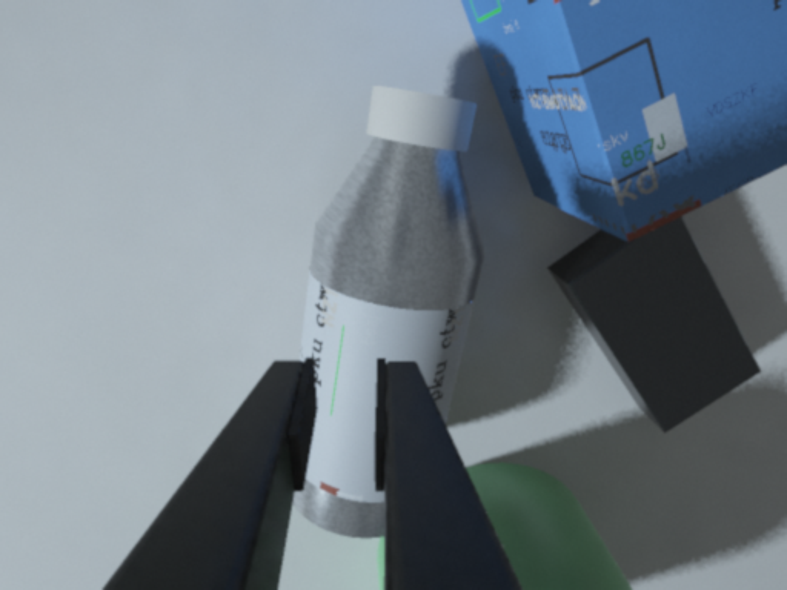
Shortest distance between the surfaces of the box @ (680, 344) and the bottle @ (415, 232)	36 millimetres
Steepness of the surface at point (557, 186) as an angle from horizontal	90 degrees
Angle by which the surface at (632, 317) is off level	0 degrees
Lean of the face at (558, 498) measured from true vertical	1 degree
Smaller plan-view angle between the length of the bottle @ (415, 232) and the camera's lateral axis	81 degrees
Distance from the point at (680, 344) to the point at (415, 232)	123 millimetres
